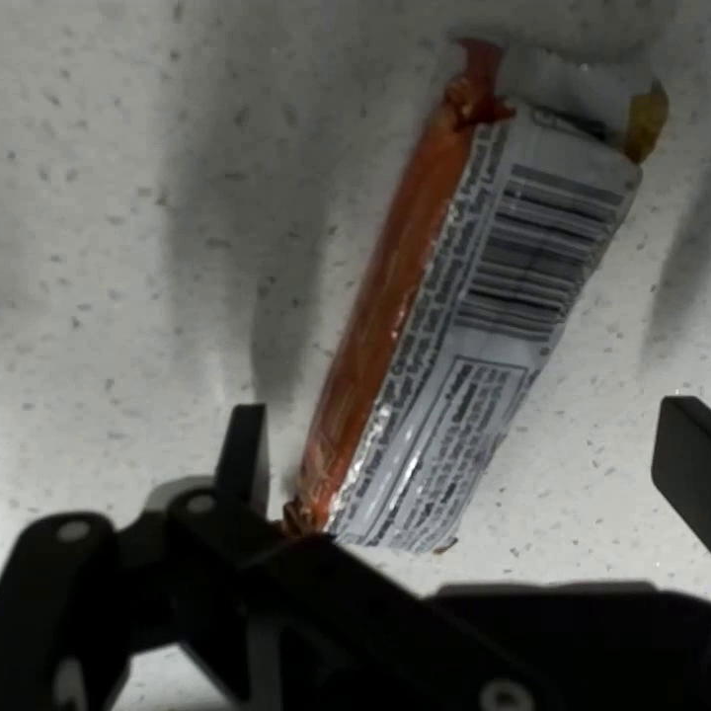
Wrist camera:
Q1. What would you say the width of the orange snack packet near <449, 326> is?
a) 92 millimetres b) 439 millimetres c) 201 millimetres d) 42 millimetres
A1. d) 42 millimetres

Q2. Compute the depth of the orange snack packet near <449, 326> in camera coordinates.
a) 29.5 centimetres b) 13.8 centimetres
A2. b) 13.8 centimetres

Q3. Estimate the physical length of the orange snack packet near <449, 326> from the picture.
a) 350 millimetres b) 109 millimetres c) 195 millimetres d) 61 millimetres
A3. b) 109 millimetres

